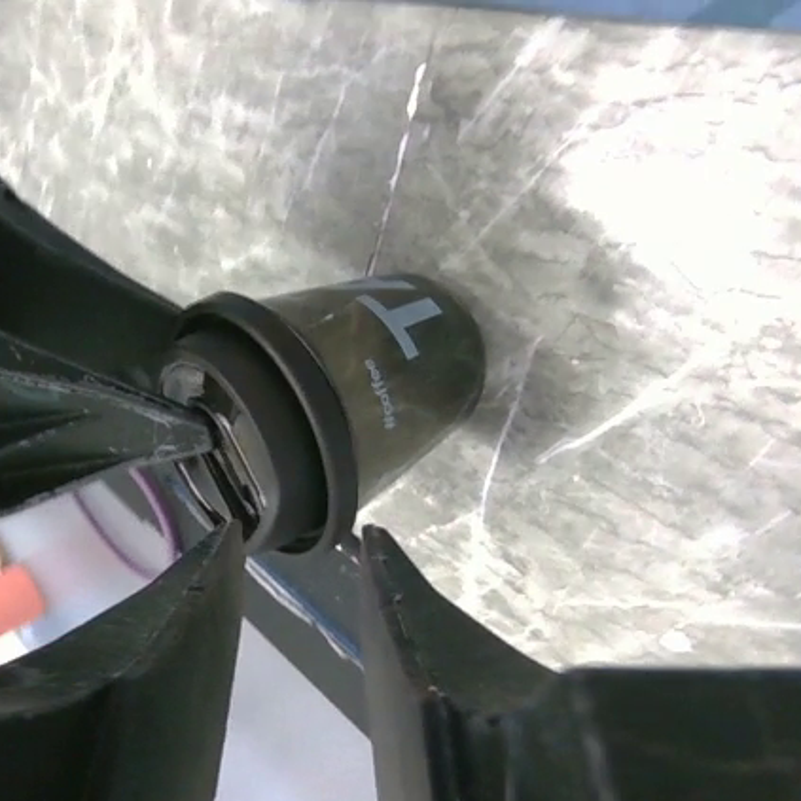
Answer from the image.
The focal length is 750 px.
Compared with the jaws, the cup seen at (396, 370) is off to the right.
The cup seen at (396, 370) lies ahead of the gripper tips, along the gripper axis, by 86 mm.
